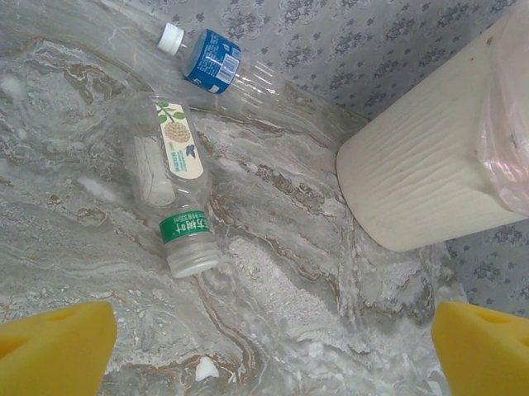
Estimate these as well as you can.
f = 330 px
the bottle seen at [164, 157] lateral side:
Left
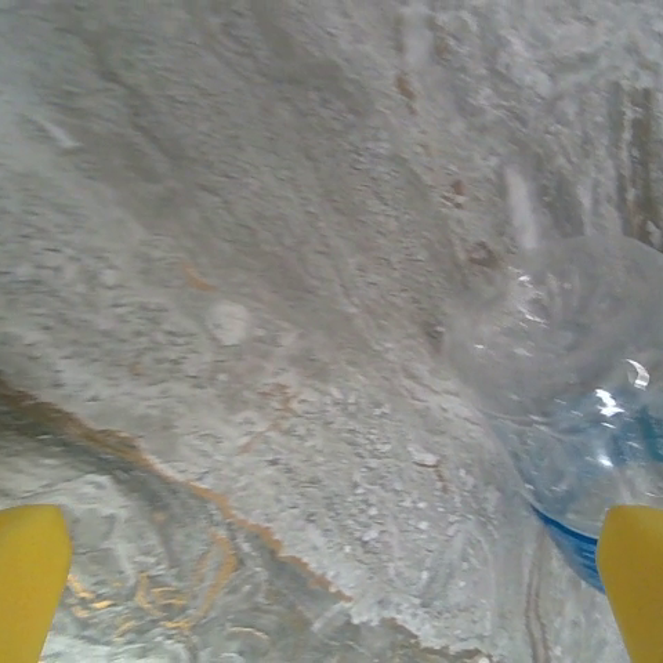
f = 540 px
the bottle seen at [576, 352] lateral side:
Right
